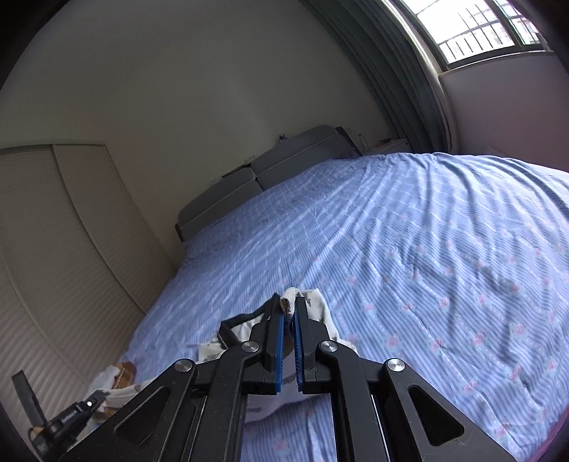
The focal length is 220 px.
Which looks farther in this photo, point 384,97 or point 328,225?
point 384,97

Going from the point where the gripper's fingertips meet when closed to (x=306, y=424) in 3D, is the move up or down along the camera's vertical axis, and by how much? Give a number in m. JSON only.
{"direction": "down", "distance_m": 0.210}

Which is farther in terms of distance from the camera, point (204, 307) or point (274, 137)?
point (274, 137)

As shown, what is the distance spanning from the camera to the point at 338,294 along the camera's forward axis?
42.0cm

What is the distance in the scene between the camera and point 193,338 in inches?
20.04

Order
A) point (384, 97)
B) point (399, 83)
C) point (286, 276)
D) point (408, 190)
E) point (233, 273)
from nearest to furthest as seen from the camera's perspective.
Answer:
point (286, 276) < point (408, 190) < point (233, 273) < point (399, 83) < point (384, 97)

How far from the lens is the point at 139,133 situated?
184.3 centimetres

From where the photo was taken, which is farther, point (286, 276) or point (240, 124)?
point (240, 124)

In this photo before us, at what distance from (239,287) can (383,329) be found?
0.467 m

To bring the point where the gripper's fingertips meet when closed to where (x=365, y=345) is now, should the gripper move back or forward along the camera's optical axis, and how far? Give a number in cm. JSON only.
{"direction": "forward", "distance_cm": 16.4}

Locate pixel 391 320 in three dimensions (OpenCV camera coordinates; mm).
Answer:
(163, 120, 304)

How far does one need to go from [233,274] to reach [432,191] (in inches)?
28.19

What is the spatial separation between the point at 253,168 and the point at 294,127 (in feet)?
2.095

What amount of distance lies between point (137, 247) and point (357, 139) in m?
2.538

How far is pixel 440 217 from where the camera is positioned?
1.369 feet

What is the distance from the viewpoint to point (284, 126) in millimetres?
2017

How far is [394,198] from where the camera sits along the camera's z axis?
631 mm

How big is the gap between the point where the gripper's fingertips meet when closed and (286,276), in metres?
0.436

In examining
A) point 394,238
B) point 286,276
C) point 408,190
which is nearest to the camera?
point 394,238

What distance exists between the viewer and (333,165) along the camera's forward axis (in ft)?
4.863

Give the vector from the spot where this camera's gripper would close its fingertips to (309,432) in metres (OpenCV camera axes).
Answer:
(0.028, 0.215, 0.083)

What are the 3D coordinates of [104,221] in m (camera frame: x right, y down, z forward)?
(-1.705, -0.213, 1.507)

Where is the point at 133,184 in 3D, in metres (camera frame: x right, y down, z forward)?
(-1.785, -0.698, 2.017)

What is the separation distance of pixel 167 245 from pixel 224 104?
1.706 metres

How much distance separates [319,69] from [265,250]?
221.6 centimetres

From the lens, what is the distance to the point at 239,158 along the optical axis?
2.080m

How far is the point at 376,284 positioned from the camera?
1.275 feet
